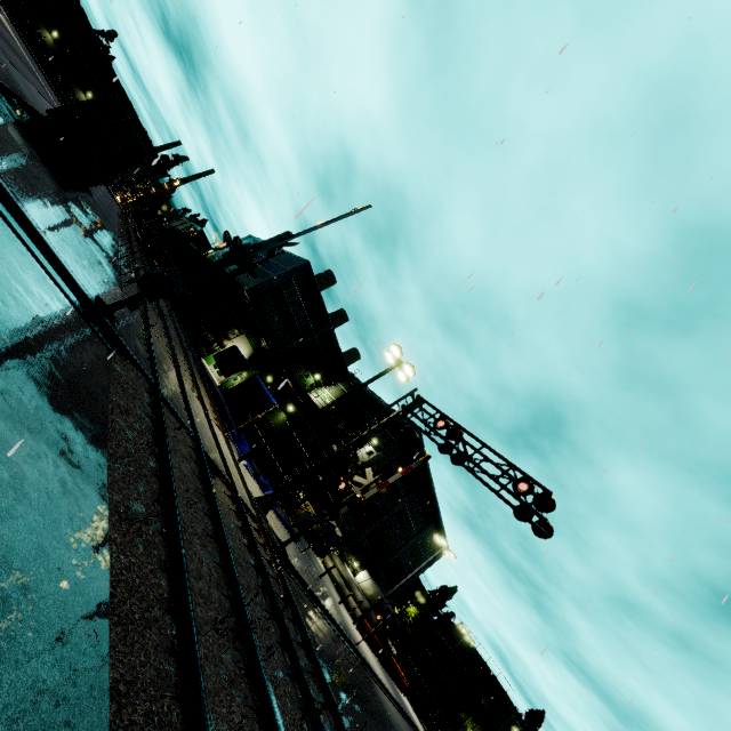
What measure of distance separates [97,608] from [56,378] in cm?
340

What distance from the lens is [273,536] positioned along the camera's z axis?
14922 mm

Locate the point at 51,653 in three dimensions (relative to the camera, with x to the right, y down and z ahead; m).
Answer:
(-2.39, 2.20, 2.79)

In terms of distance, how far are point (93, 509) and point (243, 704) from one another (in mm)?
3358

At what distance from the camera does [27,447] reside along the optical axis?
3867mm

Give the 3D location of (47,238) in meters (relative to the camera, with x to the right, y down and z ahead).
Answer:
(-6.72, -2.69, 7.73)

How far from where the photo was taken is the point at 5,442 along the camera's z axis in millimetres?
3578

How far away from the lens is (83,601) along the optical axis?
3.40 metres

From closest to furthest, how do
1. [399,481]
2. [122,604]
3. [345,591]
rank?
[122,604]
[345,591]
[399,481]

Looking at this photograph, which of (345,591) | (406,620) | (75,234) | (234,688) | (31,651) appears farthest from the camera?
(406,620)

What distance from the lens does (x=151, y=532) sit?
5.17m

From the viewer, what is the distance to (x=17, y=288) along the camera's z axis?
5.77 meters

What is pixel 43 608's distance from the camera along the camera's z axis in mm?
2945

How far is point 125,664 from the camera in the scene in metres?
3.41

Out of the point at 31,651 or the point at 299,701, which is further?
the point at 299,701

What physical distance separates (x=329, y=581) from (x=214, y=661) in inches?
1265

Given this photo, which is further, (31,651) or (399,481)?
(399,481)

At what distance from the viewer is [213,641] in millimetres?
5172

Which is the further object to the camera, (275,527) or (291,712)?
(275,527)

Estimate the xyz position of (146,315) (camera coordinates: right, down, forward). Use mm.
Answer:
(-8598, -1953, 14367)

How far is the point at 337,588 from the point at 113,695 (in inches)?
1454

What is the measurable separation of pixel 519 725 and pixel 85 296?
72.9 meters

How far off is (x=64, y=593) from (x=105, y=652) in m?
0.66
